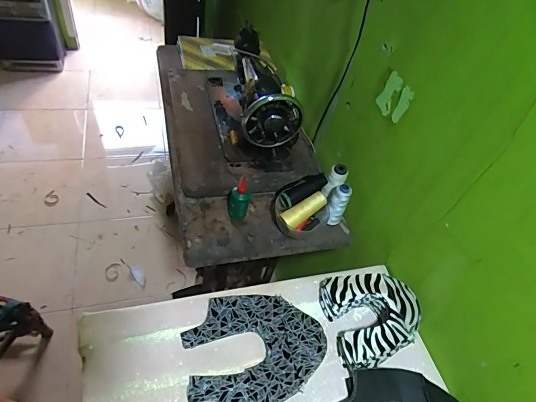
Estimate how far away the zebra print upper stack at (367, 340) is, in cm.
69.8
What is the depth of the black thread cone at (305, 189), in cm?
83.9
